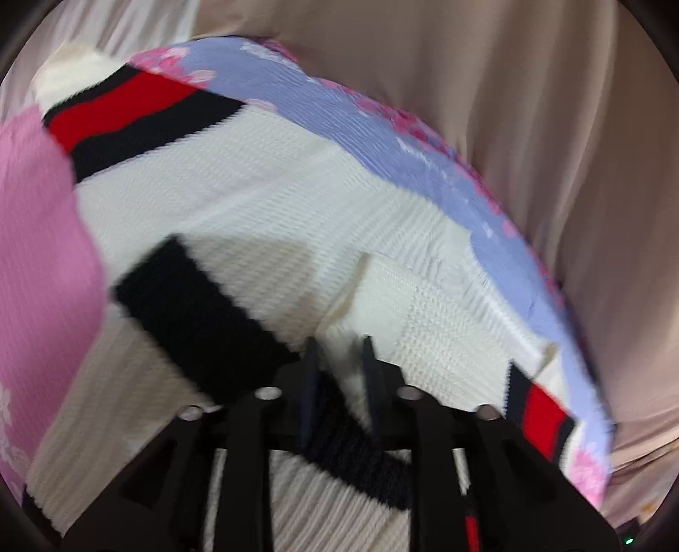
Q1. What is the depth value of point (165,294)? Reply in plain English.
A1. The distance from the camera to point (165,294) is 12cm.

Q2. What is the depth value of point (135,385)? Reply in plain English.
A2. The distance from the camera to point (135,385) is 9cm.

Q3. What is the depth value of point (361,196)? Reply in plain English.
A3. The distance from the camera to point (361,196) is 21cm.

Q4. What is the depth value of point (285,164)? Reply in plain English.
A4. The distance from the camera to point (285,164) is 19cm.

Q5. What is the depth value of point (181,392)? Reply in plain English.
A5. The distance from the camera to point (181,392) is 10cm.

